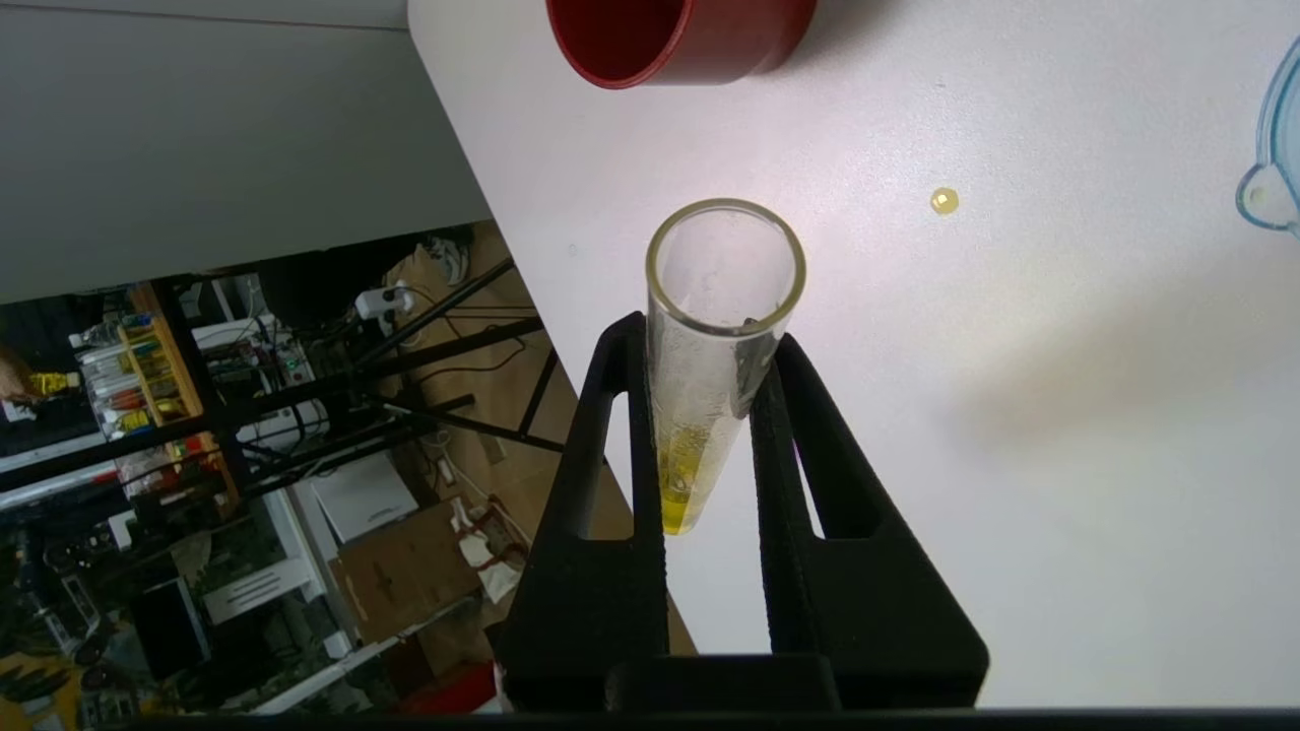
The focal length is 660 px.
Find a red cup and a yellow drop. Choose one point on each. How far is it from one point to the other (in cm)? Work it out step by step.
Red cup: at (634, 42), depth ≈ 28.4 cm
Yellow drop: at (946, 196), depth ≈ 26.8 cm
Offset across the image ≈ 14.7 cm
Depth offset = 28.4 − 26.8 = 1.6 cm
Total distance = √(offset across the image² + depth offset²) = √(14.7² + 1.6²) = 14.8 cm
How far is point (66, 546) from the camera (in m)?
1.962
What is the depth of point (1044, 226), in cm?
24.6
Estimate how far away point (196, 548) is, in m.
2.370
